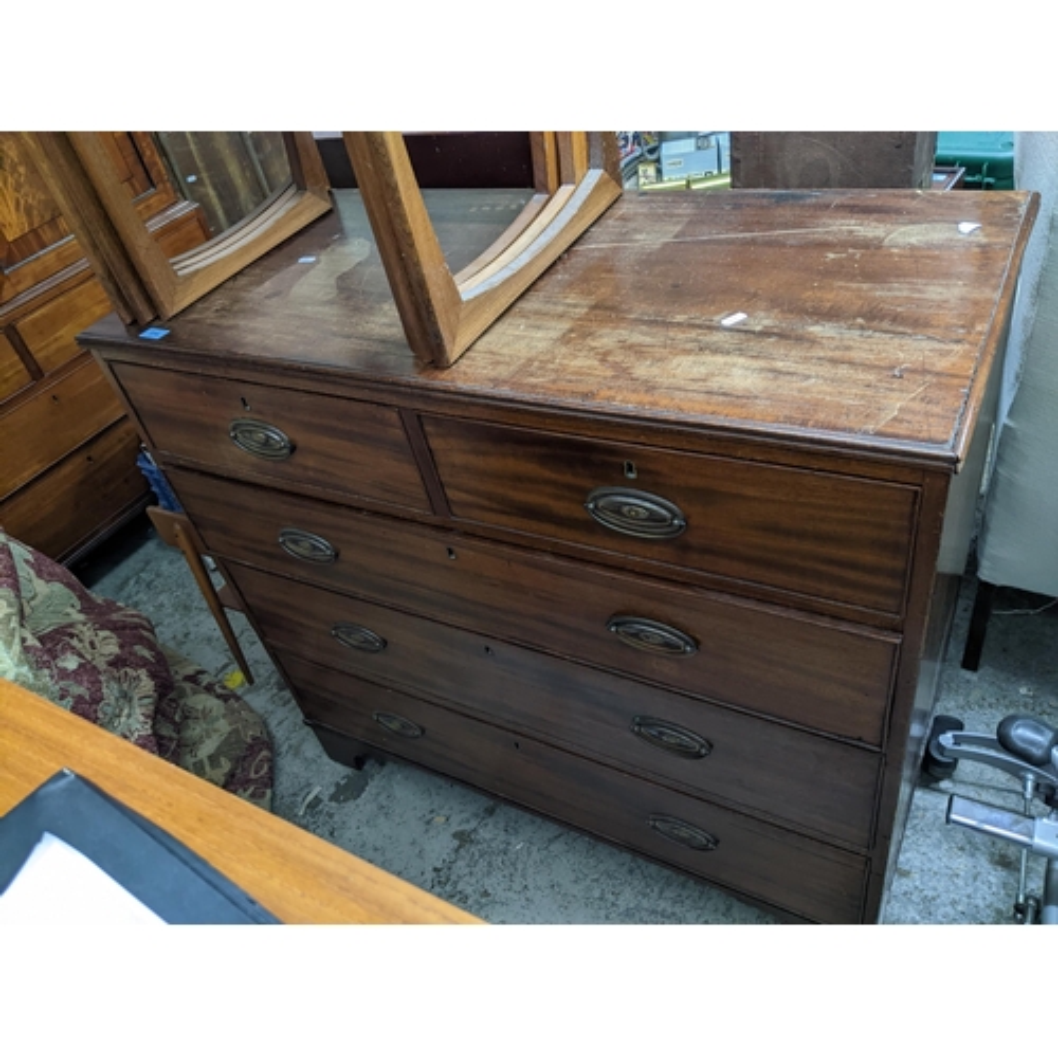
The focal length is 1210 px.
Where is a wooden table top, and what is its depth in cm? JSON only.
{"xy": [667, 312], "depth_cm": 134.4}
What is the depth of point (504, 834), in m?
2.093
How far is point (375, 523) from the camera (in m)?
1.582
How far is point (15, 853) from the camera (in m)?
1.081
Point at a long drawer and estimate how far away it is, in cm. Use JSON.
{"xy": [563, 610], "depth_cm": 151.1}
